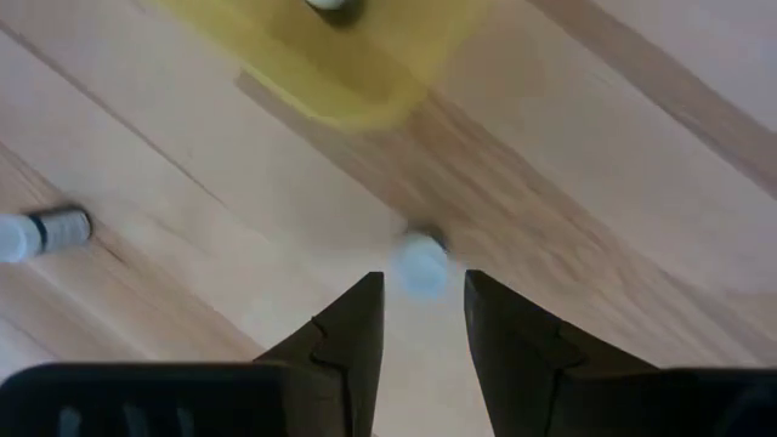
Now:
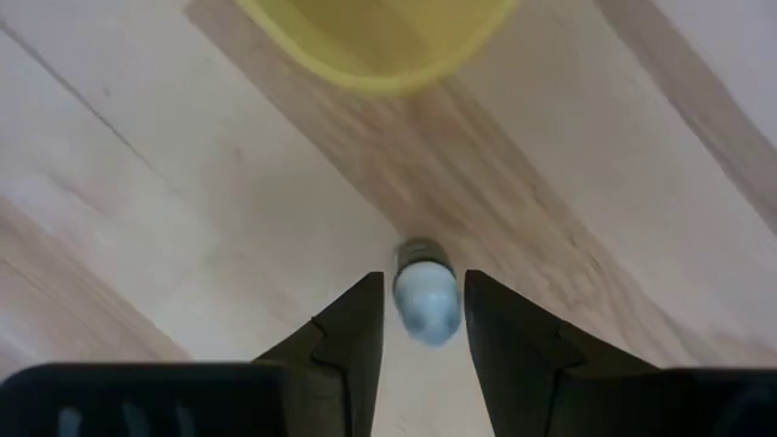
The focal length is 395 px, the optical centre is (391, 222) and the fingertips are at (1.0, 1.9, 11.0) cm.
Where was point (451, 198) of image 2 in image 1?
[456, 195]
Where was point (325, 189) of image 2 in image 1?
[351, 200]
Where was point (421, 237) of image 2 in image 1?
[428, 225]
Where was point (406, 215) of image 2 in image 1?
[416, 211]
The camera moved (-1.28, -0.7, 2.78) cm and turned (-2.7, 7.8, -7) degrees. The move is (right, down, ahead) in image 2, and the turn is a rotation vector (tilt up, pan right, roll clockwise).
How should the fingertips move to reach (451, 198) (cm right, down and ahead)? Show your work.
Match in image 1: (456, 195)
Lens distortion: small
Corrected for the turn = (456, 195) rotated by (2.7, -7.8, 7) degrees = (406, 182)
Disparity in x = 406 - 451 = -45 px
Pixels from centre = 406 - 391 = 15 px
Depth = (focal length × move right - pixels from centre × move ahead) / disparity = (395 × (-1.28) - 15 × 2.78) / (-45) = (-505.6 - 41.7) / (-45) = -547.3 / (-45) = 12.2 cm
Right of the camera = (x - centre x) × depth / focal length = (451 - 391) × 12.2 / 395 = 1.9 cm
Down from the camera = (y - centre y) × depth / focal length = (198 - 222) × 12.2 / 395 = -0.7 cm
From the fingertips = (right, down, depth) - fingertips = (1.9, -0.7, 12.2) - (1.0, 1.9, 11.0) = (0.9, -2.6, 1.2) cm
Between the fingers? no
